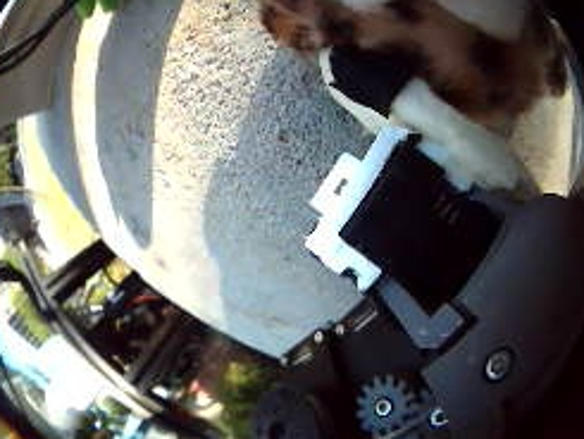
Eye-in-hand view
The distance from the camera to the point at [256, 292] exceeds that to the point at [172, 48] by 8.7 cm.
Of the point at [206, 184] and the point at [334, 101], the one nearer the lens is the point at [334, 101].
From the lens, the point at [129, 94] is about 7.2 cm away.
The distance between the lens and the point at [246, 146] is 8.1 cm.
